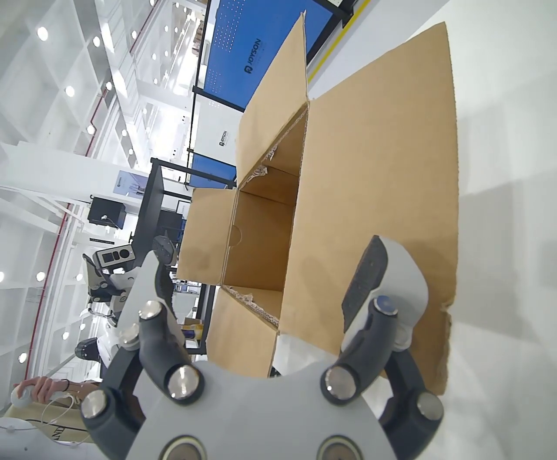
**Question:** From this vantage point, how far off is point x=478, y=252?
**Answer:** 7.6 in

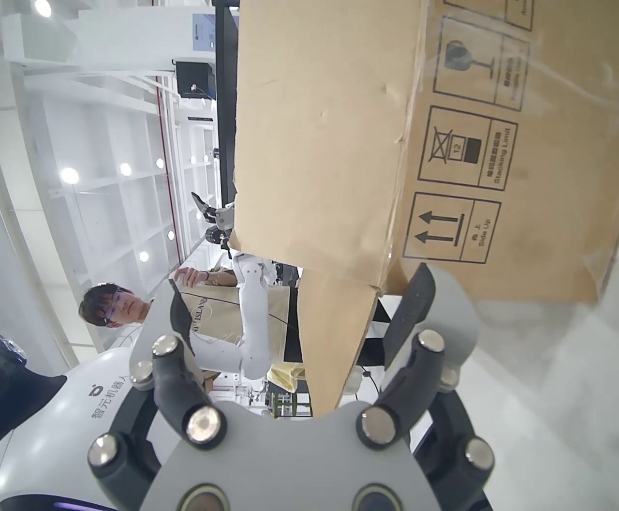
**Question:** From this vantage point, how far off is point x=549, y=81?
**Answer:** 4.5 in

